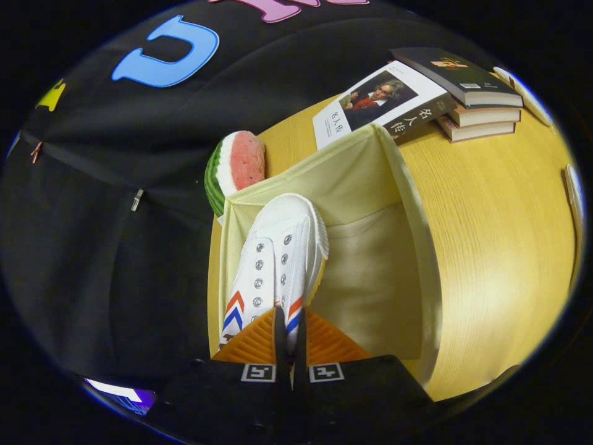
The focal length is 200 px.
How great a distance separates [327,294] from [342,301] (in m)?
0.03

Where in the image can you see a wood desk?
(497, 247)

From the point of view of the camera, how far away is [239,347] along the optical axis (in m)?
0.09

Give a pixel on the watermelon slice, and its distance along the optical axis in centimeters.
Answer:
(234, 170), 40.4 centimeters

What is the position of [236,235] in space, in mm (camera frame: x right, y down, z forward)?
(-78, 18, 254)

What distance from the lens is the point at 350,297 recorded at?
0.29 metres

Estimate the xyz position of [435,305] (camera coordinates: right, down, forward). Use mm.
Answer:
(86, 56, 92)

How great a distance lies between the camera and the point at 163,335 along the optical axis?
60.3 cm

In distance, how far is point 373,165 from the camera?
0.18m

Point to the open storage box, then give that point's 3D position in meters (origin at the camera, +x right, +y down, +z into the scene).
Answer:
(374,272), at (0.116, 0.084, 0.278)

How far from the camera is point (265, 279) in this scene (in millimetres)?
152

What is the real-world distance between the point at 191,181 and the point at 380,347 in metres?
0.96

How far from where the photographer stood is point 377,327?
241mm

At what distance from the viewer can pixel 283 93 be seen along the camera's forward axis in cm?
52.4

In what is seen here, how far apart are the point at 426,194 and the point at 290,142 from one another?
1.254ft

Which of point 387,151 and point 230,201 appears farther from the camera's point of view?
point 230,201

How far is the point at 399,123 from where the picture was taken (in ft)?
0.76

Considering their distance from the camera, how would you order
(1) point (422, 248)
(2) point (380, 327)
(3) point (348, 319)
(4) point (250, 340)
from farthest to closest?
(3) point (348, 319), (2) point (380, 327), (1) point (422, 248), (4) point (250, 340)

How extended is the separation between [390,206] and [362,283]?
0.458 ft

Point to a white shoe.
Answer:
(278, 259)

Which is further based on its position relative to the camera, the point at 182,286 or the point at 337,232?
the point at 182,286
